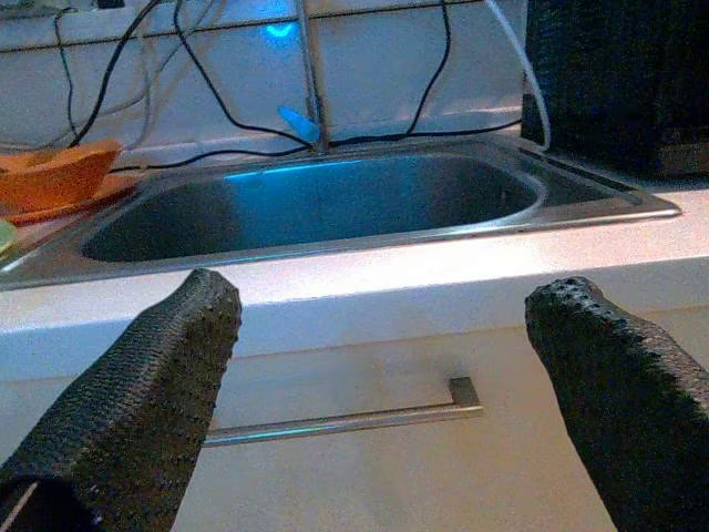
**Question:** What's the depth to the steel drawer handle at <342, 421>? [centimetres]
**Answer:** 28.0

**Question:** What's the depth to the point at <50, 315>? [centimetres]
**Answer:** 24.5

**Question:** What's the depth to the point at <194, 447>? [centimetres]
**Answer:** 7.6

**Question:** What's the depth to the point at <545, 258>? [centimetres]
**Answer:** 25.3

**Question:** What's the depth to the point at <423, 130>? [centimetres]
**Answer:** 70.4

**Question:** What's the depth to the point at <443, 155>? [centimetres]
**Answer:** 59.2

